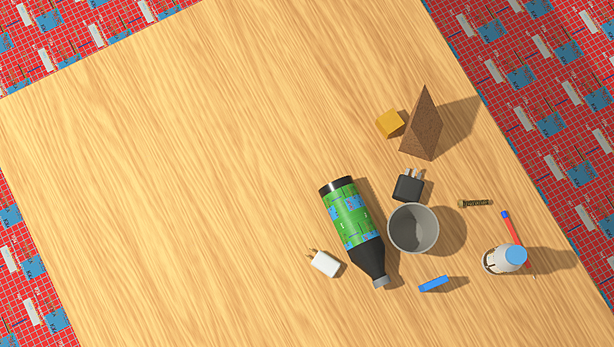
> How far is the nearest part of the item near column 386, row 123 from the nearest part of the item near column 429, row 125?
Around 0.2 inches.
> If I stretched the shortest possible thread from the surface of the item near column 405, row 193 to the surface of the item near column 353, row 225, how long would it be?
Around 2.0 inches.
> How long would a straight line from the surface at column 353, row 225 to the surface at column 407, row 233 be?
Around 4.4 inches.
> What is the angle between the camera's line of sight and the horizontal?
Around 78°.
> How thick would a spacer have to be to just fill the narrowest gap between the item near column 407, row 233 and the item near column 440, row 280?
Around 1.9 inches.
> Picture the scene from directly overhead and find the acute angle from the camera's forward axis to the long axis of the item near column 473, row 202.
Around 90°.
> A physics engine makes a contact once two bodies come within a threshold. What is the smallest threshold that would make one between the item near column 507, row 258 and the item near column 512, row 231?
Around 0.9 inches.
